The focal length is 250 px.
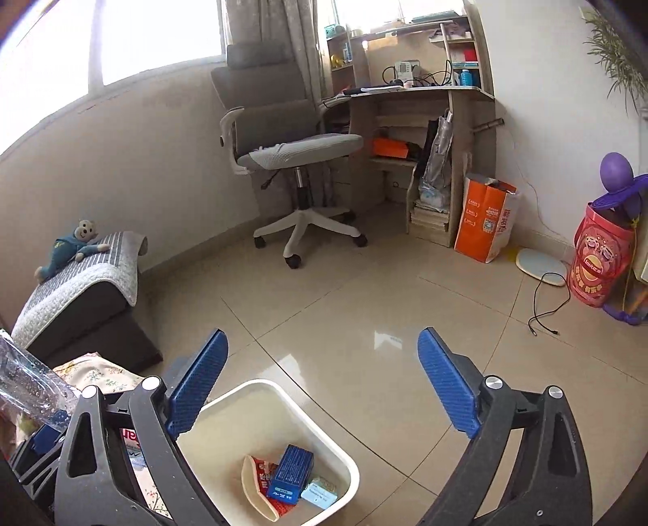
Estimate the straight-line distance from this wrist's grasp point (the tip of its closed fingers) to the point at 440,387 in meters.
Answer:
0.066

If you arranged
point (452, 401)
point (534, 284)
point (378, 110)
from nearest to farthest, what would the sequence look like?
1. point (452, 401)
2. point (534, 284)
3. point (378, 110)

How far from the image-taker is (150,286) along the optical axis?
109.9cm

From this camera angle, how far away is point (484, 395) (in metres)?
0.061

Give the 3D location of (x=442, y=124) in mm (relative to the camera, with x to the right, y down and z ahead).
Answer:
(444, -531, 760)

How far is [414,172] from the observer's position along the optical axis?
3.401 ft

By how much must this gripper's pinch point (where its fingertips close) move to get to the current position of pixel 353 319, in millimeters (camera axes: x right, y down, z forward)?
(91, 136, 642)

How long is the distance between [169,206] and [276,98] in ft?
2.513

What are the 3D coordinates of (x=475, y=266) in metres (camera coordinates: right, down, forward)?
(0.619, 0.007, 0.895)

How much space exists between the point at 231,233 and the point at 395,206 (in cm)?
101.5

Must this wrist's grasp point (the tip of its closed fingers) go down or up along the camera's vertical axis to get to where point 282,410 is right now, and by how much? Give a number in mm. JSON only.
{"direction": "down", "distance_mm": 187}

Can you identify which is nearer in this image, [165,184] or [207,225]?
[165,184]

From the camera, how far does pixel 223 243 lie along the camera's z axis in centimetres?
132.9

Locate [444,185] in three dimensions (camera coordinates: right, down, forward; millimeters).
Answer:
(500, -328, 917)

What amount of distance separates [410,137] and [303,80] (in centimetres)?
67.8

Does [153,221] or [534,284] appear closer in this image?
[534,284]

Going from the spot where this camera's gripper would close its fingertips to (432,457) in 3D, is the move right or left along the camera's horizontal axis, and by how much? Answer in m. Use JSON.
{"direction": "right", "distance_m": 0.230}

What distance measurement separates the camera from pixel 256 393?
32.0 centimetres

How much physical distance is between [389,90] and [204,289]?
3.851 feet

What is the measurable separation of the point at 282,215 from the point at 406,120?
2.925ft

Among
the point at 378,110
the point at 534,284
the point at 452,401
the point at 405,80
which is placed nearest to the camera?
the point at 452,401

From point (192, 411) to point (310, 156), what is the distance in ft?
2.915

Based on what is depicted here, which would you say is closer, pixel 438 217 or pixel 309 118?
pixel 438 217

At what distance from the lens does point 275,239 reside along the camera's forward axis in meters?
1.329

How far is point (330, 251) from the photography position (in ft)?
3.747

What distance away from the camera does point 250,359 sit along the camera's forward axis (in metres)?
0.679

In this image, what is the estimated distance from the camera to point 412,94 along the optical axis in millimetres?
875
